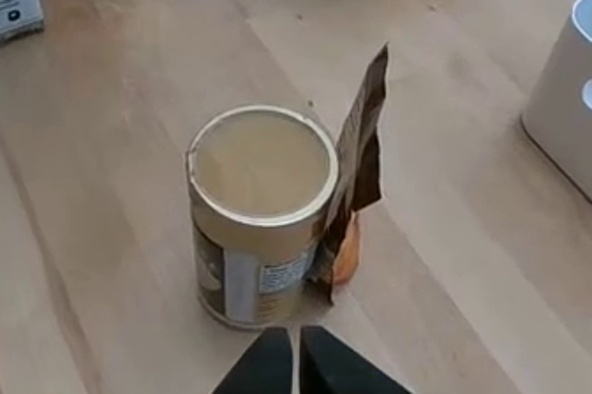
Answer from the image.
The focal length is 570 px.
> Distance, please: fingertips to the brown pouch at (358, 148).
137 mm
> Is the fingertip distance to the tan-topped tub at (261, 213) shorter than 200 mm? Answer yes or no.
Yes
